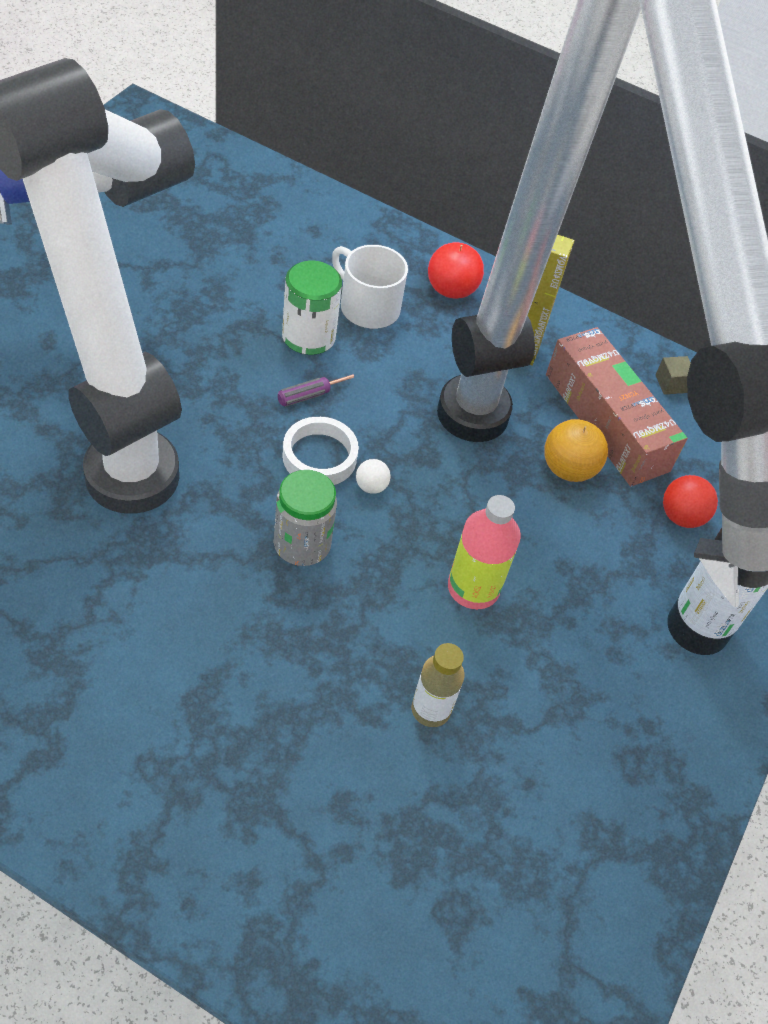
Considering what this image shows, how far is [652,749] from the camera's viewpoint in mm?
1273

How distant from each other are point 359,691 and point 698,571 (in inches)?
15.90

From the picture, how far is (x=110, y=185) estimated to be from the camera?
135.9 centimetres

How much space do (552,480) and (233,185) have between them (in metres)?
0.696

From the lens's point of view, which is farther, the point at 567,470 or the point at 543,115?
the point at 567,470

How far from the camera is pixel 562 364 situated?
5.069 feet

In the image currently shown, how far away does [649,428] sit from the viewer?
1.460 meters

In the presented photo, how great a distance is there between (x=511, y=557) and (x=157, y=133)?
0.643 m

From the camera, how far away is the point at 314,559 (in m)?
1.349

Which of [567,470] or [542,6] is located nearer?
[567,470]

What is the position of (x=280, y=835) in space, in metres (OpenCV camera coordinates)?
(-0.106, 0.330, 1.166)

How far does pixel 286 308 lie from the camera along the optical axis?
151.6cm

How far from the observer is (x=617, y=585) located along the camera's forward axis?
1398 mm

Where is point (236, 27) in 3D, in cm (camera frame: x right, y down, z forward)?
(-25.9, -85.0, 200.6)

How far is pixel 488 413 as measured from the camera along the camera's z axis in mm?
1491

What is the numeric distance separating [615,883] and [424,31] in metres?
1.324

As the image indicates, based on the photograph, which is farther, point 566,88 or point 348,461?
point 348,461
